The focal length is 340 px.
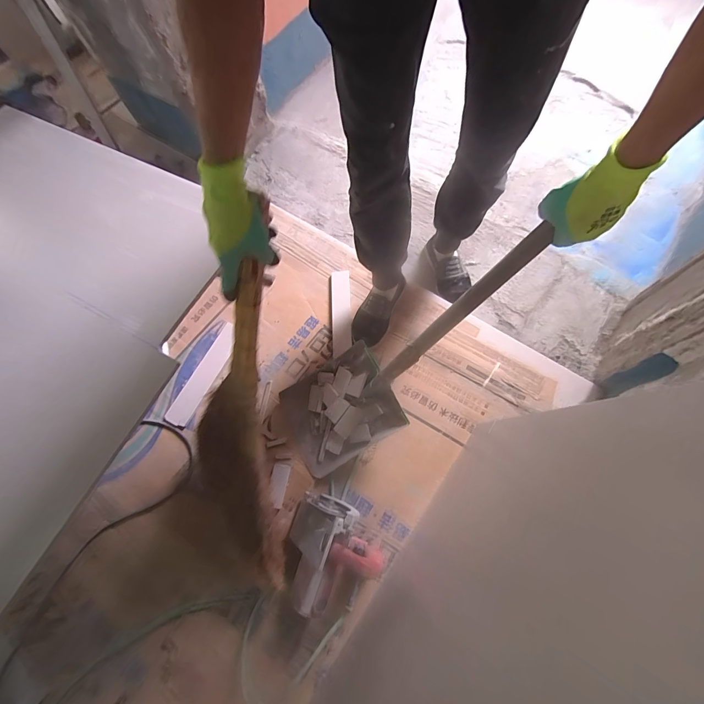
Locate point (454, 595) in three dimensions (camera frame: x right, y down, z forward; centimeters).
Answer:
(20.1, 47.9, 66.0)

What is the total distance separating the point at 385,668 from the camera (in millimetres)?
648

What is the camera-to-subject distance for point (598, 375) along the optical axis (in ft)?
2.649

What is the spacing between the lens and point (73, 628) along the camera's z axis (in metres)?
0.668

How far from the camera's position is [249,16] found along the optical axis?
1.084 ft

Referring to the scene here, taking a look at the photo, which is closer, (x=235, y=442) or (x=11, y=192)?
(x=235, y=442)

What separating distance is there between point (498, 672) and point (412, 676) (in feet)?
0.546

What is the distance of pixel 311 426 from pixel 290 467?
0.107m

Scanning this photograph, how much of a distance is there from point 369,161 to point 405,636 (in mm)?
861

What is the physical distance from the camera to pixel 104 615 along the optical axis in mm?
690

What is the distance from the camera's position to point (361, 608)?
0.682 m

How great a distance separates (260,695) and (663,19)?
260.8cm

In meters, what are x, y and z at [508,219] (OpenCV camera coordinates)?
(0.478, -0.406, 1.025)

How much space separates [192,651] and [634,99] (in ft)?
8.122

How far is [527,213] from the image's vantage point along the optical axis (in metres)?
1.027

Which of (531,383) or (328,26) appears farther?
(531,383)

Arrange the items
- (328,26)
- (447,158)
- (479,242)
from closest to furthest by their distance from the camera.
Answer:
1. (328,26)
2. (479,242)
3. (447,158)

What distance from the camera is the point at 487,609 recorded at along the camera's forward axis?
0.608 m

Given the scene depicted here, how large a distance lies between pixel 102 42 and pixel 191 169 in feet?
1.133

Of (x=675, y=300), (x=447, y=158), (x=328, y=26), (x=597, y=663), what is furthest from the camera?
(x=447, y=158)

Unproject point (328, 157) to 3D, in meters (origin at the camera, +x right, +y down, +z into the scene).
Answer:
(-0.079, -0.655, 1.130)

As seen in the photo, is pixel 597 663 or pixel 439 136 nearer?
pixel 597 663

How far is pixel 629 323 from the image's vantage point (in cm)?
81.2
